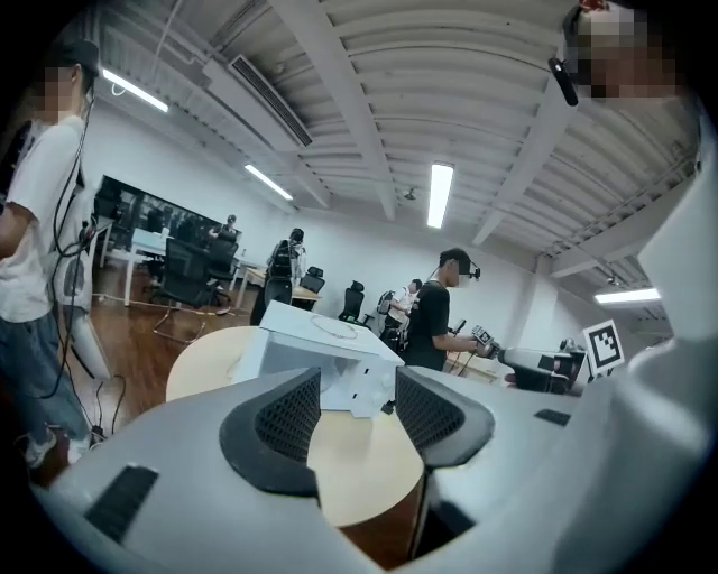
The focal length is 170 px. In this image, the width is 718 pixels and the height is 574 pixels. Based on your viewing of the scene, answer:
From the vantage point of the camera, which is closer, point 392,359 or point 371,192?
point 392,359

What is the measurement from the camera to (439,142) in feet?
4.77

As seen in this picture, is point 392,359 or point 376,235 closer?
point 392,359

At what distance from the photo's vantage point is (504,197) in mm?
1523

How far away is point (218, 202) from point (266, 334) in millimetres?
4222

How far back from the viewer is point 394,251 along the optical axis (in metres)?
3.24

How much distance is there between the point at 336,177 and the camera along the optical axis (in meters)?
2.98

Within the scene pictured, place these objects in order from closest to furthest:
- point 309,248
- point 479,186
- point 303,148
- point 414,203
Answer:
point 479,186 → point 303,148 → point 414,203 → point 309,248

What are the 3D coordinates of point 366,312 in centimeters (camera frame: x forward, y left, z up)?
(331.6, -12.8, -49.3)

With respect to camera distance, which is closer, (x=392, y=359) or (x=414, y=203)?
(x=392, y=359)

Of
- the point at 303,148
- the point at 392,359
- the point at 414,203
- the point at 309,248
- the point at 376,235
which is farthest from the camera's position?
the point at 309,248

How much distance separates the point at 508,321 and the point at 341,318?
118.78 inches

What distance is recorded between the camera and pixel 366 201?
3.51 m

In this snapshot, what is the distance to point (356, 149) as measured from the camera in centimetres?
208.6

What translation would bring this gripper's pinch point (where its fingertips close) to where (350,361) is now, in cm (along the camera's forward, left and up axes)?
(44.6, 4.0, -20.4)

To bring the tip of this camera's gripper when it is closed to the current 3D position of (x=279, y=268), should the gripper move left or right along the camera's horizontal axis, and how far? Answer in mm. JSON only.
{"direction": "left", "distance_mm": 932}

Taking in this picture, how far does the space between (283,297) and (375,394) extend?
5.597ft

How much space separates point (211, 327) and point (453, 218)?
13.988 ft

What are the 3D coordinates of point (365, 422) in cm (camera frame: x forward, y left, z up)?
(50.1, -1.9, -47.3)

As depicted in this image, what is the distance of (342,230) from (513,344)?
4093 mm

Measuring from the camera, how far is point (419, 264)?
10.033 feet

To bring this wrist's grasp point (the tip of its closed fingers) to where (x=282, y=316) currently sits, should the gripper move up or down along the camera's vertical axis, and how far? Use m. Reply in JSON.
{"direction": "down", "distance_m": 0.038}

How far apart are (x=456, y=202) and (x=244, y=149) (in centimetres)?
410.0

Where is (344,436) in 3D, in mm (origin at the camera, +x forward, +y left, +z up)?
(410, 45, -450)

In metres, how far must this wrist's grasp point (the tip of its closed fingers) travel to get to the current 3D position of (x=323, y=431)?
0.49

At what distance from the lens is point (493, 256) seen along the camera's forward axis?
2596 millimetres

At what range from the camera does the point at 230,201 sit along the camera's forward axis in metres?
3.03
